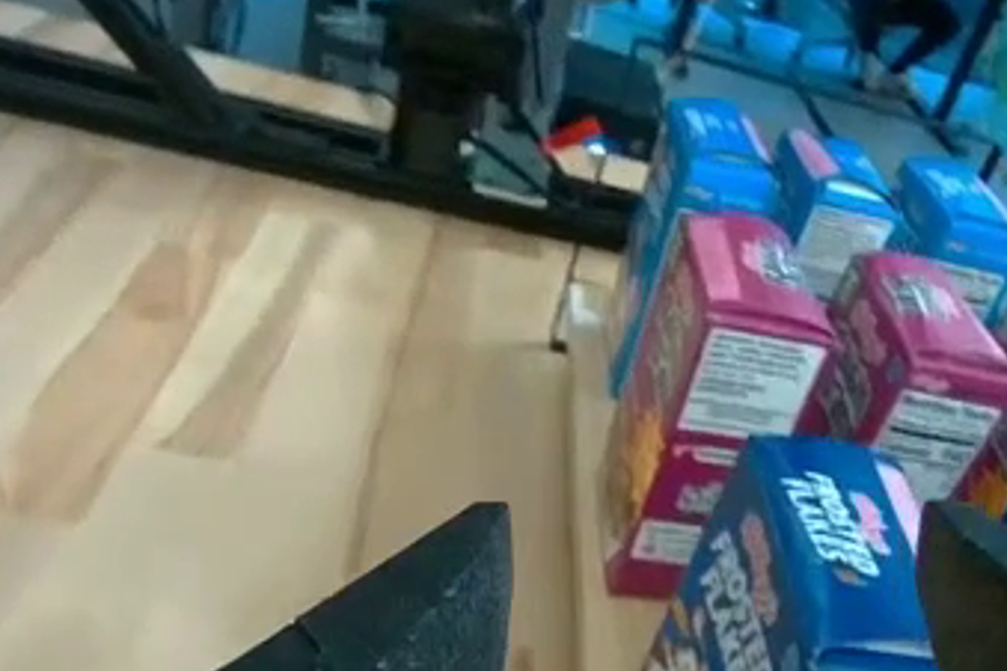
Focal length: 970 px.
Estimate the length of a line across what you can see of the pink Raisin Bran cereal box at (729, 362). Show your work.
Real size: about 13.8 cm
Edges: (652, 594), (775, 225)
Size in pixels = sqrt((775 - 652)^2 + (594 - 225)^2) = 389 px
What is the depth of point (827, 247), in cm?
41.7
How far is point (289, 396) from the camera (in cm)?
45.8
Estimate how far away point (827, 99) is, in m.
4.055
